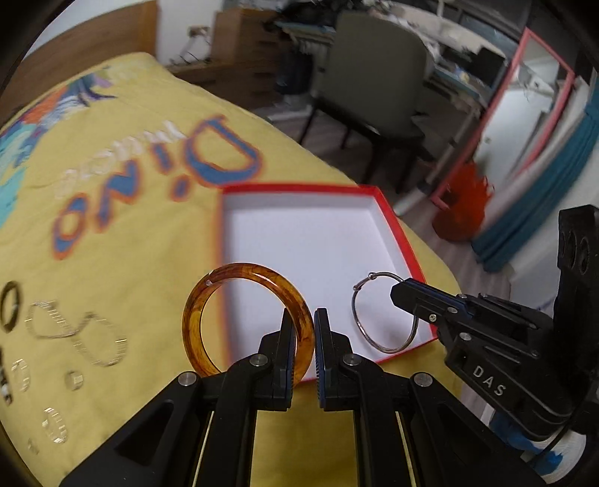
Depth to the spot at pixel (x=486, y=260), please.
I'd say 106.7 centimeters.

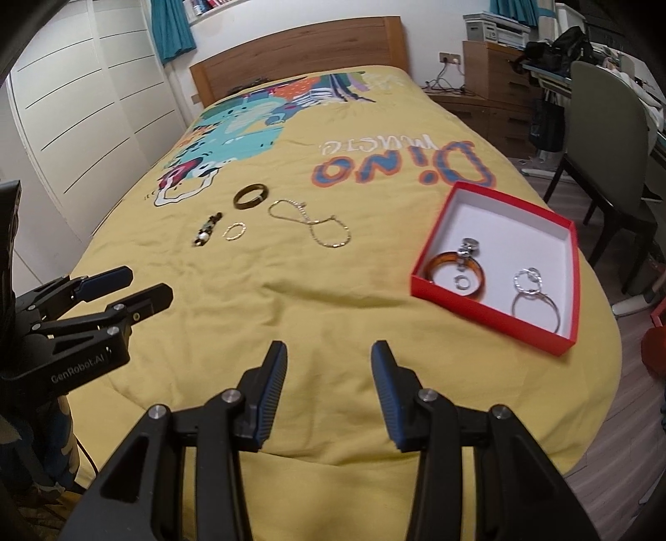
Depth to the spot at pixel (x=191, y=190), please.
I'd say 58.7 centimeters.

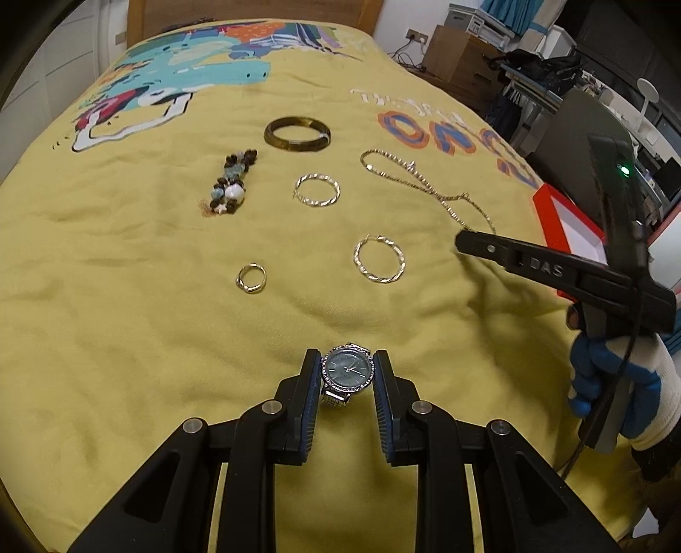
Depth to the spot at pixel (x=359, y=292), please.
I'd say 17.5 centimeters.

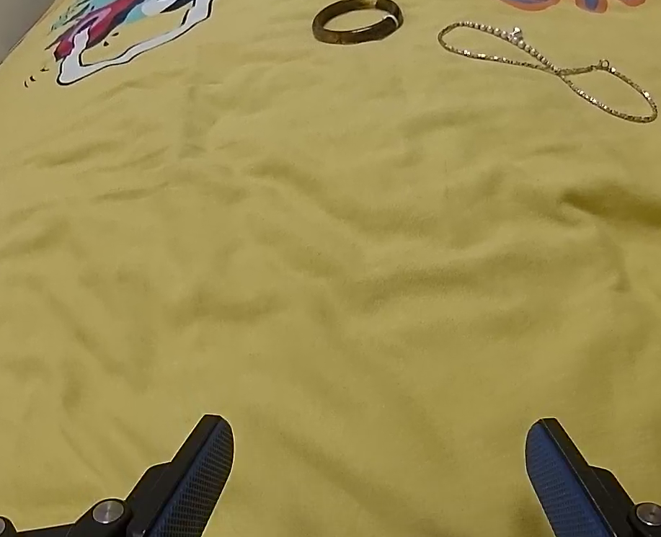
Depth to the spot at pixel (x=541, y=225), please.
I'd say 20.0 centimeters.

